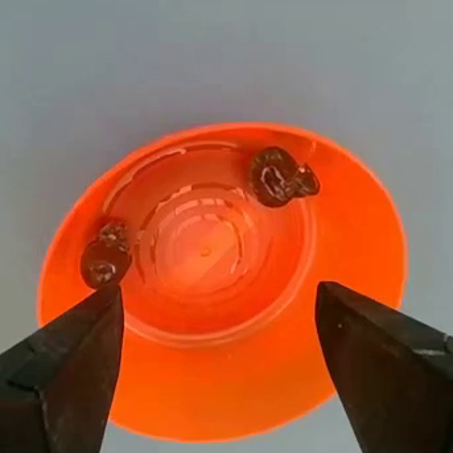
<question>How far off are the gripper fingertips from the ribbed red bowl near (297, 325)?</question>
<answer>Approximately 84 millimeters.</answer>
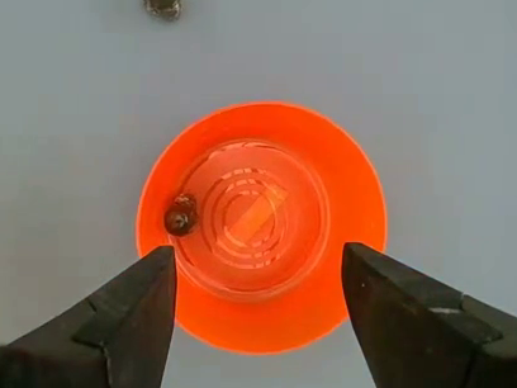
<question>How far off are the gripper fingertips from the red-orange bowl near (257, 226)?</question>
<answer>Approximately 123 millimeters.</answer>
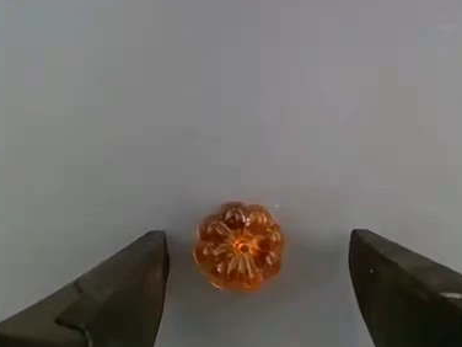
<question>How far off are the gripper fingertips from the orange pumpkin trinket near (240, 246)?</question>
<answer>Approximately 9 millimeters.</answer>
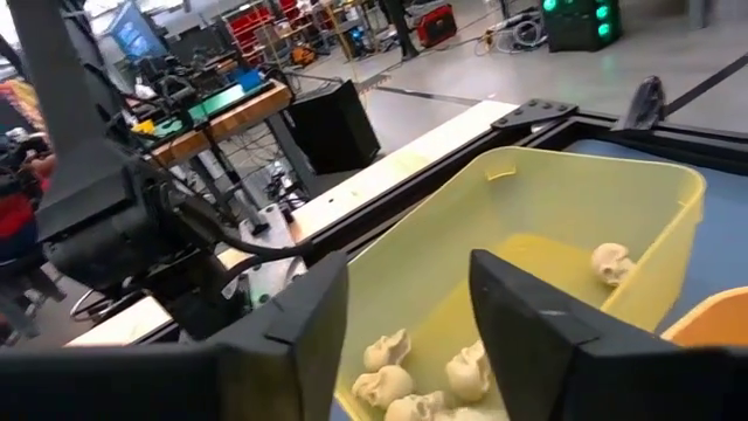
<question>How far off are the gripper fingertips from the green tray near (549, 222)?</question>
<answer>Approximately 189 millimeters.</answer>
